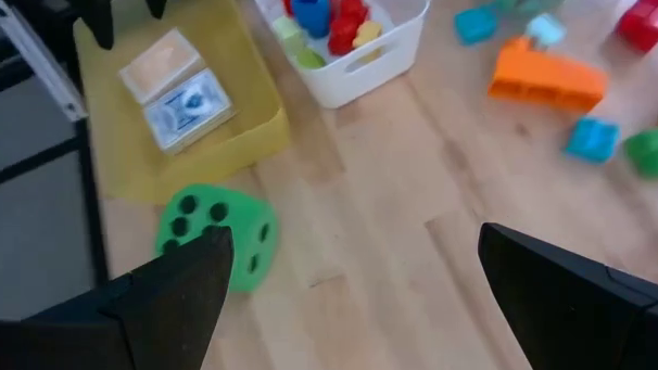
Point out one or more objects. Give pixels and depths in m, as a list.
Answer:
- die [242, 217]: 0.289 m

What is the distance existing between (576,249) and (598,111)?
13.9 centimetres

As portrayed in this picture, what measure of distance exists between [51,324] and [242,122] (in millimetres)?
373

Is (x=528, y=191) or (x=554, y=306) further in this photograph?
(x=528, y=191)

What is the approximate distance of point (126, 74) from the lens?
17.10 inches

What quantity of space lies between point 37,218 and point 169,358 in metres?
1.673

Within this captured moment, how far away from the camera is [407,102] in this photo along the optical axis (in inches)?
14.78

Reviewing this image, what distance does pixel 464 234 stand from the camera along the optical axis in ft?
1.055

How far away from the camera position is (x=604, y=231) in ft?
0.985

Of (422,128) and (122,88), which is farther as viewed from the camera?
(122,88)

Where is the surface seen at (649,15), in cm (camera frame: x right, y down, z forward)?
(30.0, -15.8, 32.4)

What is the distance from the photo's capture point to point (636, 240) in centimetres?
29.4

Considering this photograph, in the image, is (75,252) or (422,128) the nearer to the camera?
(422,128)

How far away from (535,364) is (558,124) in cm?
32.3

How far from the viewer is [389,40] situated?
31.9 centimetres

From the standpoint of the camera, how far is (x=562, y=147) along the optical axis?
330 mm

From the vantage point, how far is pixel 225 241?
9.9 cm

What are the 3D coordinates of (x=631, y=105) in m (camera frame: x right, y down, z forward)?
(0.288, -0.075, 0.330)
